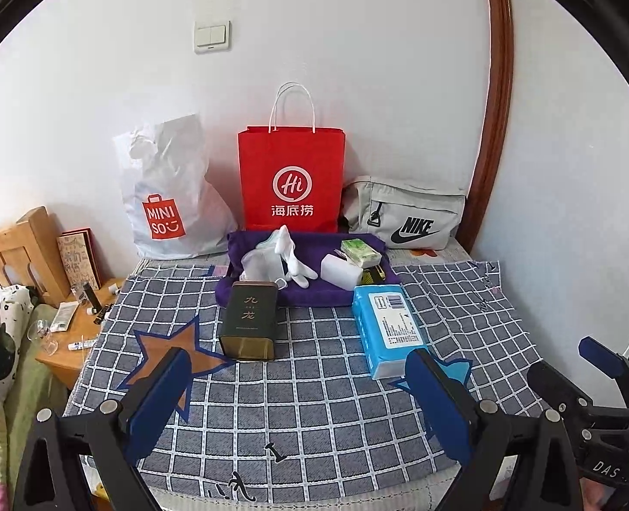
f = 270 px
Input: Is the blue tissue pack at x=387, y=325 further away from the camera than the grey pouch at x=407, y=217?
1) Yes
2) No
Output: 2)
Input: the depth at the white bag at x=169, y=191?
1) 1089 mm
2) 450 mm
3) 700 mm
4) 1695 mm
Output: 2)
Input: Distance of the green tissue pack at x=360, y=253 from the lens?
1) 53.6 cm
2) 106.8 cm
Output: 1)
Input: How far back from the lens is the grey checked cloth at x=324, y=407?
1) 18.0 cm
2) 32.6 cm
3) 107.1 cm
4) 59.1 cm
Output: 2)
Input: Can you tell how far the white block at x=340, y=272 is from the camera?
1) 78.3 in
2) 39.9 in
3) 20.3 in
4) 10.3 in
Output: 3)
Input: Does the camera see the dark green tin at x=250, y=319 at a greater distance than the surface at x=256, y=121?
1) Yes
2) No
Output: 2)
